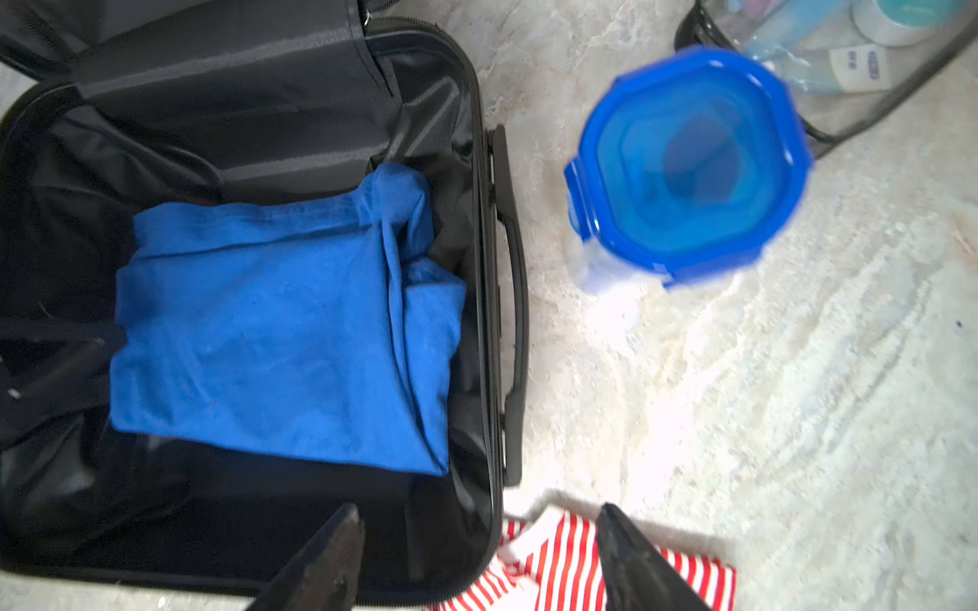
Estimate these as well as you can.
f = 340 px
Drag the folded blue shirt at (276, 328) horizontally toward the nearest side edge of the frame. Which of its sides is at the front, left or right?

left

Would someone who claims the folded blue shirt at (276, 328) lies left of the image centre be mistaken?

no

